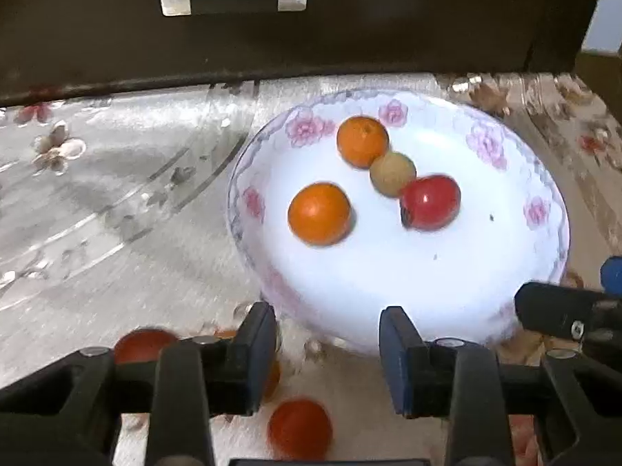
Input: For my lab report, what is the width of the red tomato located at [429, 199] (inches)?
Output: 1.3 inches
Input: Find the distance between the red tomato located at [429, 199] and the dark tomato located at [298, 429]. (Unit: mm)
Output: 136 millimeters
